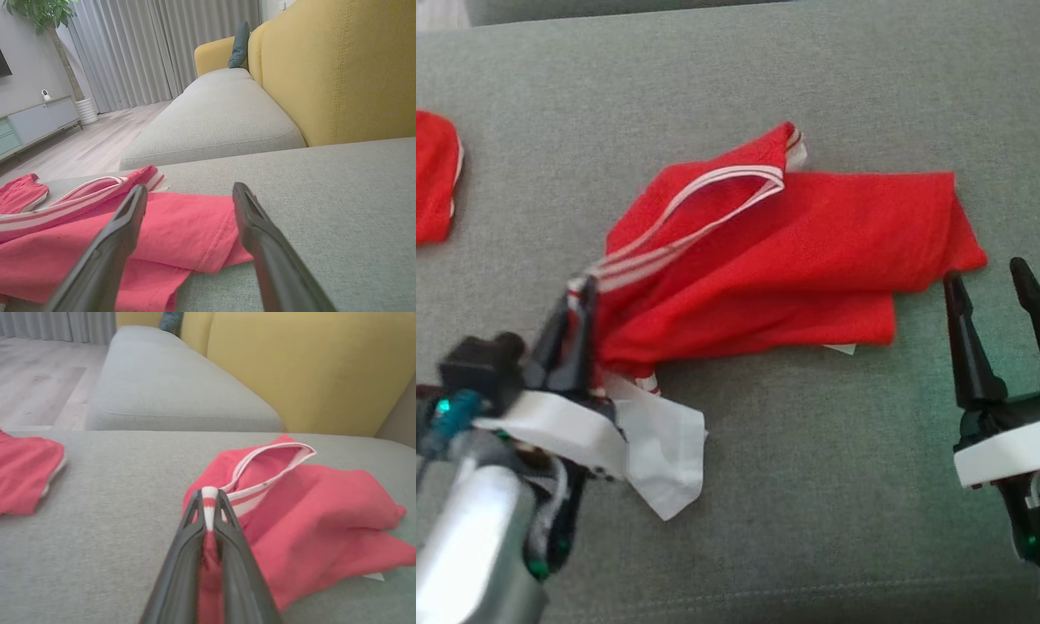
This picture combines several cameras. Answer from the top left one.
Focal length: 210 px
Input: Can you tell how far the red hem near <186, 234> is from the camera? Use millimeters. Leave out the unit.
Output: 190
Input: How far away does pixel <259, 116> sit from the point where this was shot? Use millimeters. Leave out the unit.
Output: 691
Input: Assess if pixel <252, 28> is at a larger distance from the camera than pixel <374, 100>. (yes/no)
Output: Yes.
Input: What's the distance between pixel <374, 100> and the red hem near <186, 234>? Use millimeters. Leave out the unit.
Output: 479
